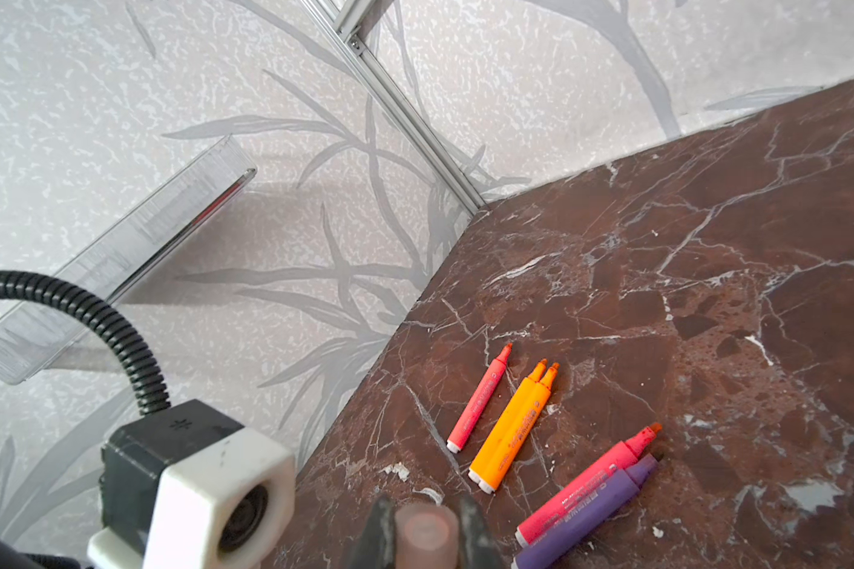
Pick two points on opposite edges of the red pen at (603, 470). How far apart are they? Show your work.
Physical size ≈ 12.3 cm
Edges: (516, 538), (661, 426)
Size in the image = √((661 − 516)² + (538 − 426)²) = 183 px
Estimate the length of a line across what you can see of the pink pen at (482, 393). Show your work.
Physical size ≈ 12.2 cm
Edges: (451, 450), (510, 343)
Size in the image = √((510 − 451)² + (450 − 343)²) = 122 px
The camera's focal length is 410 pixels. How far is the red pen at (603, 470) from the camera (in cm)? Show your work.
Distance from the camera = focal length × physical size ÷ size in the image = 410 × 12.3 ÷ 183 = 27.6 cm
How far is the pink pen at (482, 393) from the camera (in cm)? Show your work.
Distance from the camera = focal length × physical size ÷ size in the image = 410 × 12.2 ÷ 122 = 41.0 cm
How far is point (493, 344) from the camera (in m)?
0.481
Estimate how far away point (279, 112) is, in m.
0.682
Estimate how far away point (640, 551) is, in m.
0.243
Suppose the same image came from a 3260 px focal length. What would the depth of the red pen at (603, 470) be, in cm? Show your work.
Distance from the camera = focal length × physical size ÷ size in the image = 3260 × 12.3 ÷ 183 = 219.1 cm
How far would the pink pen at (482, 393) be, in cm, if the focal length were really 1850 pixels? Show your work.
Distance from the camera = focal length × physical size ÷ size in the image = 1850 × 12.2 ÷ 122 = 185.0 cm
